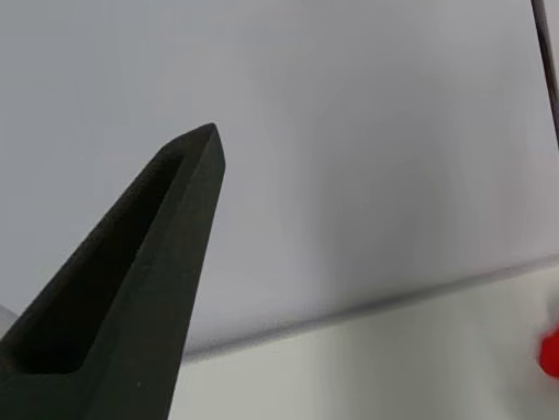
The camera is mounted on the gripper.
camera range to the spot at x=404, y=110 (mm): 385
the spot at x=391, y=45 depth estimate (mm): 347
the spot at x=291, y=46 depth (from camera) (mm): 351
spatial distance the spot at x=391, y=45 to the spot at x=291, y=46 (mm): 49
more remote of the spot at x=205, y=45 and the spot at x=521, y=365: spot at x=521, y=365
the spot at x=362, y=153 → the spot at x=404, y=110 length (mm): 43
camera-to-spot at x=129, y=11 distance (mm): 339
